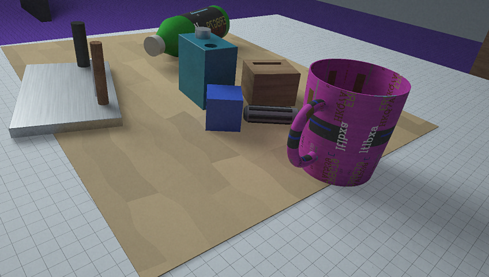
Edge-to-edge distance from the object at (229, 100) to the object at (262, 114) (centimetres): 0.5
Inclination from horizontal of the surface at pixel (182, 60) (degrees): 90
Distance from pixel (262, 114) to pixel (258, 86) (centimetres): 4.8
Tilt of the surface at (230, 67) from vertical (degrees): 0
